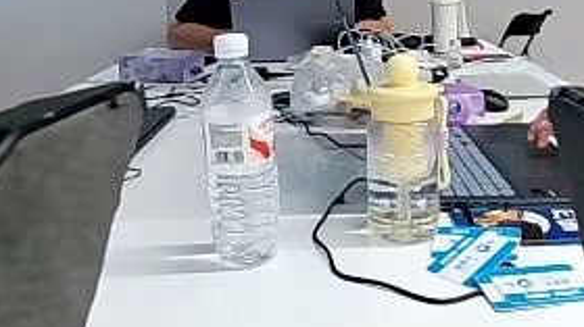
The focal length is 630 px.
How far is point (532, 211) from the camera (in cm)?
73.7
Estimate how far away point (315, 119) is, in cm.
116.2
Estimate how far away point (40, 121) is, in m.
0.073
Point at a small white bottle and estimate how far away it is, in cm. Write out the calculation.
Pixel: (238, 148)
Opposite edges: (230, 33), (250, 266)
Span in the image = √((250 − 230)² + (266 − 33)²) = 234 px
Actual span ≈ 23.0 cm
Depth = focal length × actual span ÷ span in the image = 630 × 23.0 ÷ 234 = 61.9 cm
